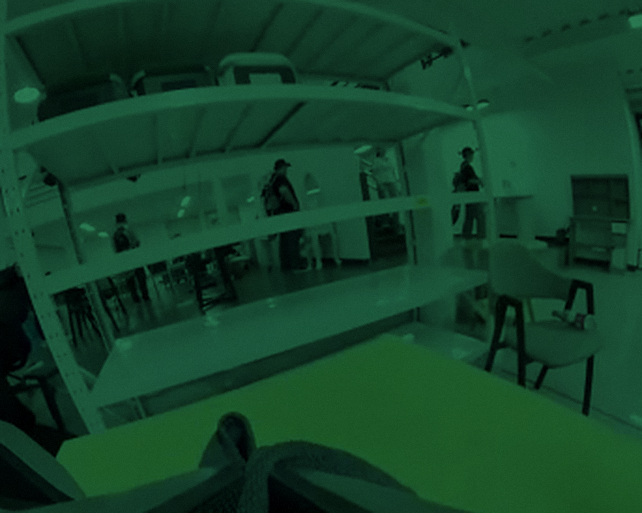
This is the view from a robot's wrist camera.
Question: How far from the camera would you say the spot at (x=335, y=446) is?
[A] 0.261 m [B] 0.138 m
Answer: A

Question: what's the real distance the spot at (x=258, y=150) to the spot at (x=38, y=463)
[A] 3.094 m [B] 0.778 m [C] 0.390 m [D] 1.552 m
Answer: D

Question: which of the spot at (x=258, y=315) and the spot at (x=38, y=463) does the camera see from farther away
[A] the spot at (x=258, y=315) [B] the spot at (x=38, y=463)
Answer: A

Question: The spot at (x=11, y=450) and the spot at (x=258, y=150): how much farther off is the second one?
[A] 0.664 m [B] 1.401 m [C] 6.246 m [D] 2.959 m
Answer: B

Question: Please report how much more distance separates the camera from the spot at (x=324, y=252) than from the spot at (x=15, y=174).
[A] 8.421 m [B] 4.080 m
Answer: B

